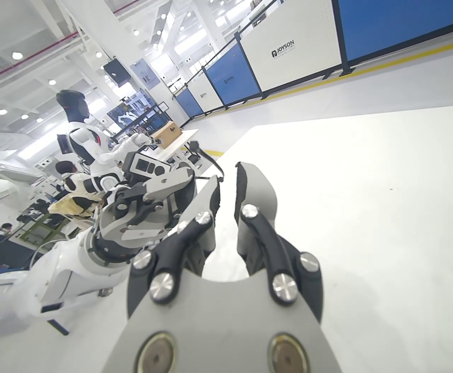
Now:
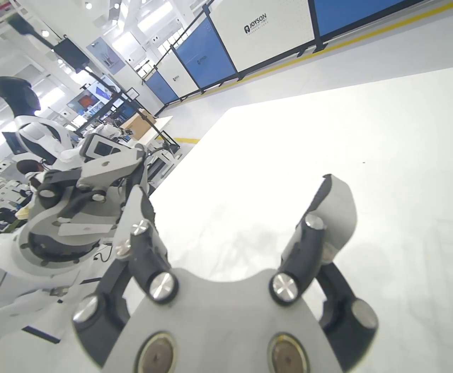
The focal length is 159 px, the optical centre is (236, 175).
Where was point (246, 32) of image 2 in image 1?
[273, 56]
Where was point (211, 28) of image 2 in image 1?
[240, 52]
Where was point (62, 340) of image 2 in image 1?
[69, 334]
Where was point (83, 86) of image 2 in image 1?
[122, 98]
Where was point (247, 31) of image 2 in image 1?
[274, 55]
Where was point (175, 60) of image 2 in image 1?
[204, 79]
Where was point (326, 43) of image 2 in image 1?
[353, 68]
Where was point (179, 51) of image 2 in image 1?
[209, 71]
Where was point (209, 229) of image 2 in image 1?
[229, 240]
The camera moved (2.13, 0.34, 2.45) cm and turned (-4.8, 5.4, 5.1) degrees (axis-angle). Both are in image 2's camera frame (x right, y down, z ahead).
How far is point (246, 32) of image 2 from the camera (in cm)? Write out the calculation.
Same point in image 1: (273, 56)
Lens distortion: small
With the camera's turn undone = (273, 56) rotated by (4.8, -5.4, -5.1) degrees = (248, 33)
Disparity in x = 248 − 246 = 2 px, too small to triangulate
Depth by eye ≈ 236.6 cm
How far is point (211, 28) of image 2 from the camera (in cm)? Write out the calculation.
Same point in image 1: (240, 52)
Lens distortion: small
With the camera's turn undone = (240, 52) rotated by (4.8, -5.4, -5.1) degrees = (212, 29)
Disparity in x = 212 − 211 = 1 px, too small to triangulate
Depth by eye ≈ 257.6 cm
